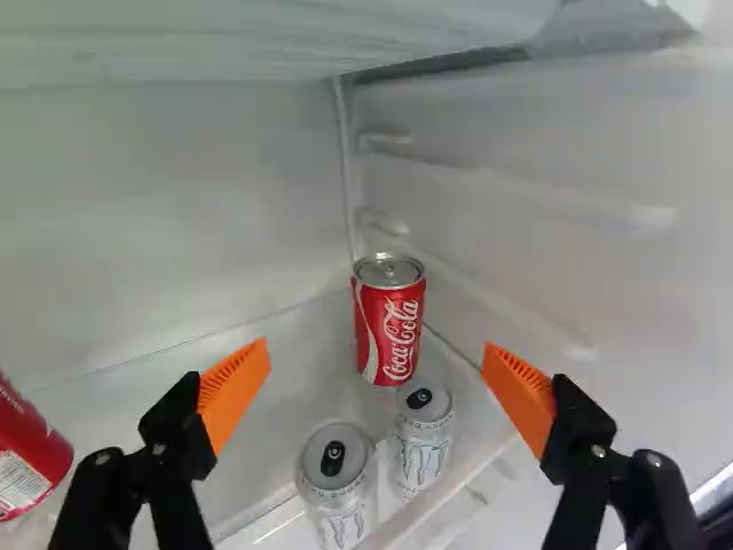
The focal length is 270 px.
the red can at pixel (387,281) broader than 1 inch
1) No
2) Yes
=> 2)
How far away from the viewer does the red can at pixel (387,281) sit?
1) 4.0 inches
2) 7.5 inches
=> 2)
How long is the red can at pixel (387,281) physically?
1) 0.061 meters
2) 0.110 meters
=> 2)
